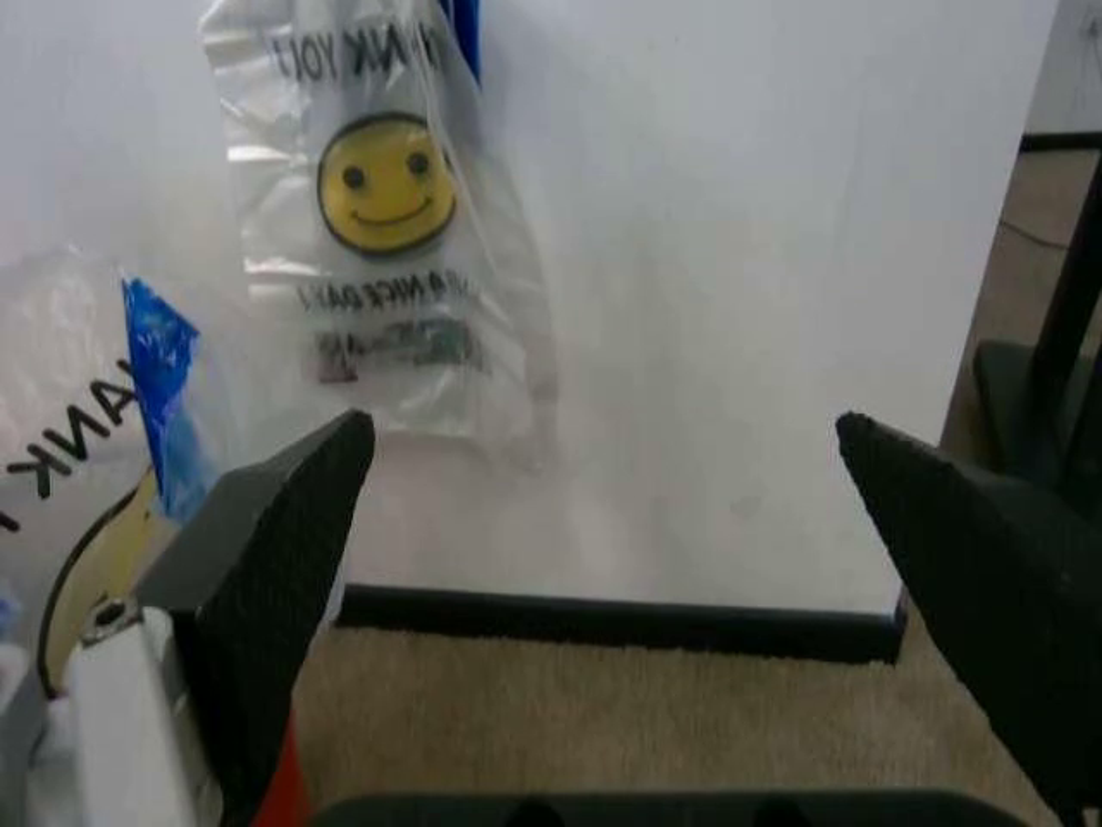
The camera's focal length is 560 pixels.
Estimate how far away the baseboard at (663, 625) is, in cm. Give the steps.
Actual size ≈ 73.0 cm
Edge pixels: (340, 615), (903, 633)
Size in the image = √((903 - 340)² + (633 - 615)²) = 563 px
Depth = focal length × actual size / size in the image = 560 × 73.0 / 563 = 72.6 cm
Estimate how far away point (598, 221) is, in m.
0.54
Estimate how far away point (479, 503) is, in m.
0.69
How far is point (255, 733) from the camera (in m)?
0.08
